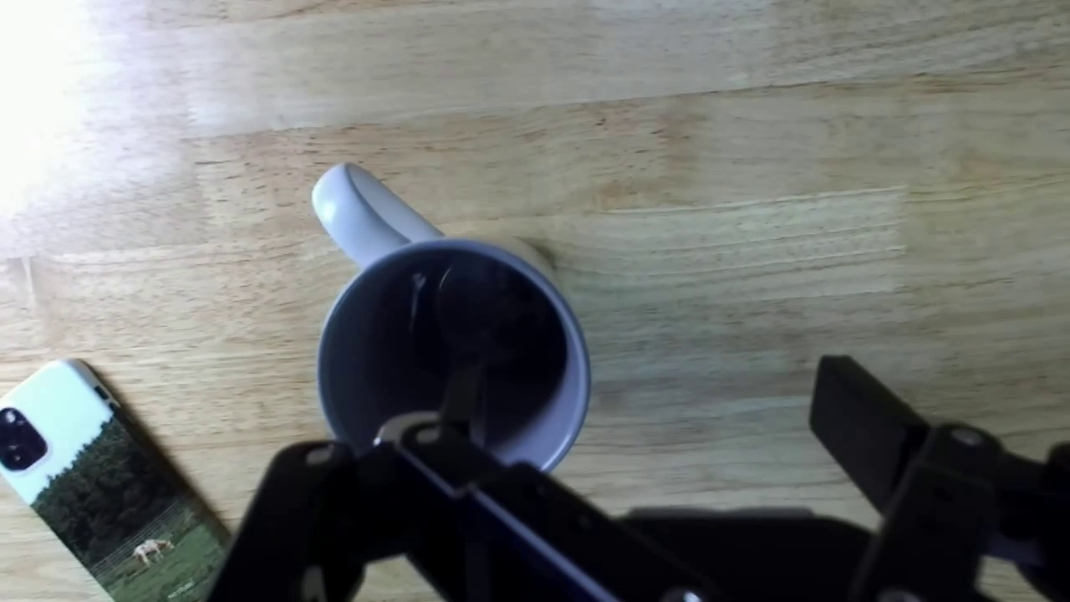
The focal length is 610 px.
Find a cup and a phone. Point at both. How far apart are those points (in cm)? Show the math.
Cup: pixel (380, 374), depth ≈ 23.2 cm
Phone: pixel (84, 465), depth ≈ 32.7 cm
Gap across the image ≈ 19.2 cm
Depth gap = 32.7 − 23.2 = 9.5 cm
Straight-line distance = √(gap across the image² + depth gap²) = √(19.2² + 9.5²) = 21.4 cm
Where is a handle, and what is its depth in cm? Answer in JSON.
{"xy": [373, 224], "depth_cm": 20.2}
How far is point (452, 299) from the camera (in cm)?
30.3
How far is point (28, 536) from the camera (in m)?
0.35
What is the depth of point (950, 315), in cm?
30.7
